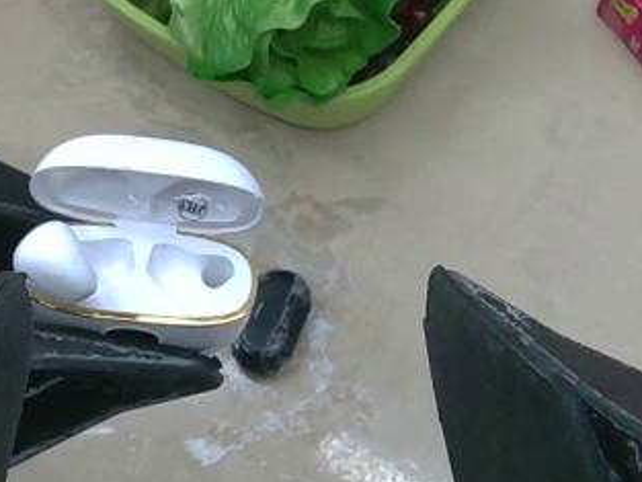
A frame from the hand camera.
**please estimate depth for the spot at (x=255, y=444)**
48.4 centimeters.

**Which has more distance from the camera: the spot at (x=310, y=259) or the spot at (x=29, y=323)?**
The spot at (x=310, y=259).

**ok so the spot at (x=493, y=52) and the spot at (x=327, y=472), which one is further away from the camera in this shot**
The spot at (x=493, y=52).

